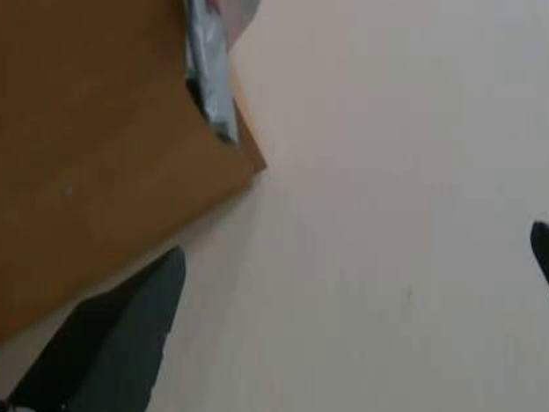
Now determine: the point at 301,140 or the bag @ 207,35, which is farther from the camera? The point at 301,140.
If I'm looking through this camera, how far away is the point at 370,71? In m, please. 0.543 m.
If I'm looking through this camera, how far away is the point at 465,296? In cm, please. 45.9 cm.
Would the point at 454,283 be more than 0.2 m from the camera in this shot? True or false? True.
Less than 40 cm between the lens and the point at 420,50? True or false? False.
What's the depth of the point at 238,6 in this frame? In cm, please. 37.4 cm.
